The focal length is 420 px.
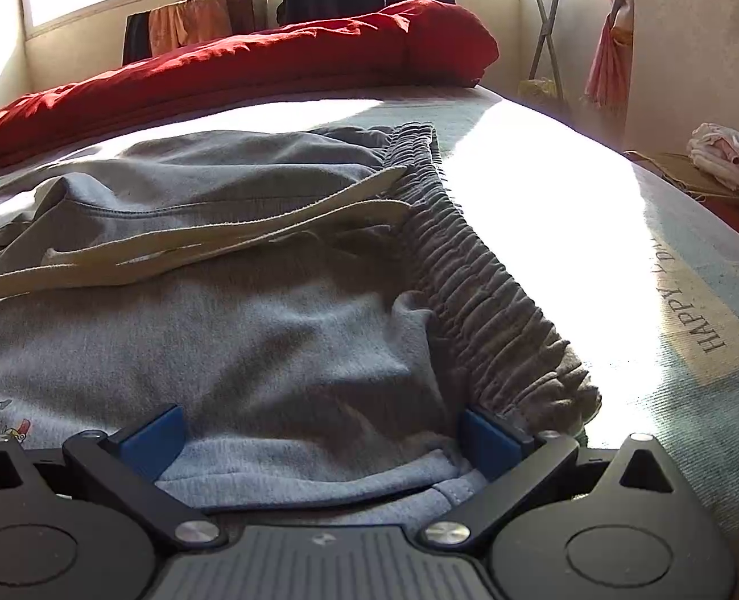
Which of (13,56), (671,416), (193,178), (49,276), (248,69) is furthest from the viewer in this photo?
(13,56)

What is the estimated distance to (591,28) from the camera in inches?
60.80

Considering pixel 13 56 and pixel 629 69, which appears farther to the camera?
pixel 13 56

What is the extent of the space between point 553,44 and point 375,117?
2088 millimetres

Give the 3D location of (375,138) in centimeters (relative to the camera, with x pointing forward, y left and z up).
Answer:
(35.5, -0.7, 14.2)

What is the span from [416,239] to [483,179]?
0.567ft

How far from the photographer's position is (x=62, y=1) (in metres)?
1.57

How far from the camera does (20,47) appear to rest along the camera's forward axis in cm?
158.1

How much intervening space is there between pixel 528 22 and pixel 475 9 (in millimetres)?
337

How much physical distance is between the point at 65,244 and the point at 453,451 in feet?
0.84

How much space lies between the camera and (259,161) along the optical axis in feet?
1.05

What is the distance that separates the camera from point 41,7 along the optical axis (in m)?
1.54

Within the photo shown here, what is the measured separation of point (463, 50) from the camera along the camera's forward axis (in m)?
0.78

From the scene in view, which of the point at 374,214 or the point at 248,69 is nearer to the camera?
the point at 374,214

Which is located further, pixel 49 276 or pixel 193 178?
pixel 193 178

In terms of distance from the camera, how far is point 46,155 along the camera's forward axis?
2.048 ft

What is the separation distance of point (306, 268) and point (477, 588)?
0.17m

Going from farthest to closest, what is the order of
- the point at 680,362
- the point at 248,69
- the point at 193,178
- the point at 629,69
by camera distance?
the point at 629,69 > the point at 248,69 > the point at 193,178 > the point at 680,362

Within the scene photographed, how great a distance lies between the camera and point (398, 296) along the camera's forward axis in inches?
7.25

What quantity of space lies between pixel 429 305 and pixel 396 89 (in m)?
0.72

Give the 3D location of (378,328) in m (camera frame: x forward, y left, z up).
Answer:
(0.169, -0.003, -0.011)

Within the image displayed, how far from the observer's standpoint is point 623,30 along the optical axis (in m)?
1.28

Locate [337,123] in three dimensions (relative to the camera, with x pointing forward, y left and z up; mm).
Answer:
(506, 37, 225)
